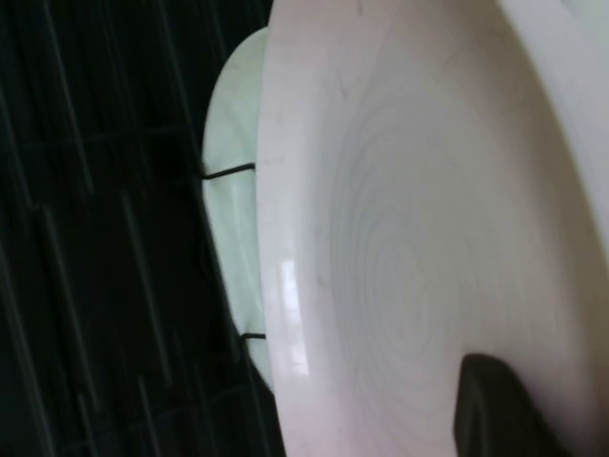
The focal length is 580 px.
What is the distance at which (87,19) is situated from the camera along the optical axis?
29.7 cm

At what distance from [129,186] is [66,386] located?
0.344ft

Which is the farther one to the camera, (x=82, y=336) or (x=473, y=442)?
(x=82, y=336)

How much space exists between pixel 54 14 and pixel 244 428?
9.51 inches

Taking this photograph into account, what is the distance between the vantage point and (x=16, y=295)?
0.278 metres

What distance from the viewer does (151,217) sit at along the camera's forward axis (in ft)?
1.009

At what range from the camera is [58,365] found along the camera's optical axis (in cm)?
28.6

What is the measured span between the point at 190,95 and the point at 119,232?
8.5cm

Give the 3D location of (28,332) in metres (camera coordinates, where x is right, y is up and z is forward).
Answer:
(-0.132, -0.044, 0.280)

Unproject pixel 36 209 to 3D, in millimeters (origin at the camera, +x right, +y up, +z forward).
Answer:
(-129, 15, 283)

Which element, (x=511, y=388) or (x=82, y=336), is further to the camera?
(x=82, y=336)

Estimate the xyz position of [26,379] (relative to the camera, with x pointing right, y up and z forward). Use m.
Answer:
(-0.132, -0.066, 0.279)

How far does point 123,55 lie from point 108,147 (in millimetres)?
49

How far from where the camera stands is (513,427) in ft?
0.286

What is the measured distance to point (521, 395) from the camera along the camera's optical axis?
0.097 meters

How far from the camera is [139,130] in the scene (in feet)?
1.007

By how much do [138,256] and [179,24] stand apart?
0.427ft

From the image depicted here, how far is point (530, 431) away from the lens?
86mm

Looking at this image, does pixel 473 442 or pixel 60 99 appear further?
pixel 60 99

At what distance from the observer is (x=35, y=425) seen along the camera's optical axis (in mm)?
281

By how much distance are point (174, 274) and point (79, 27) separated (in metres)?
0.135
